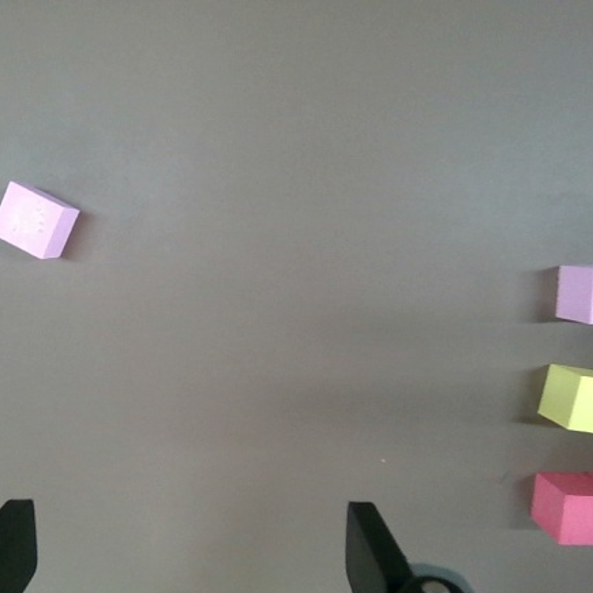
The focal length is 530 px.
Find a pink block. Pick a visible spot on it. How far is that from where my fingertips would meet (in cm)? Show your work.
Where the fingertips would meet: at (190, 532), depth ~ 16.4 cm
Pink block: at (33, 221), depth ~ 55.4 cm
Forward = object depth - fingertip depth = 55.4 - 16.4 = 39.0 cm
Right of the fingertips ~ -19.0 cm
Down from the fingertips ~ -17.9 cm
Total distance = sqrt(forward**2 + right**2 + down**2) = sqrt(39.0**2 + (-19.0)**2 + (-17.9)**2) = 46.9 cm
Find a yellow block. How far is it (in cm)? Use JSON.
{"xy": [588, 401], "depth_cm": 56.7}
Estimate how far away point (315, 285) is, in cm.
61.6
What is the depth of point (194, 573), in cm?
68.3
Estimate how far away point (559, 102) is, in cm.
57.6
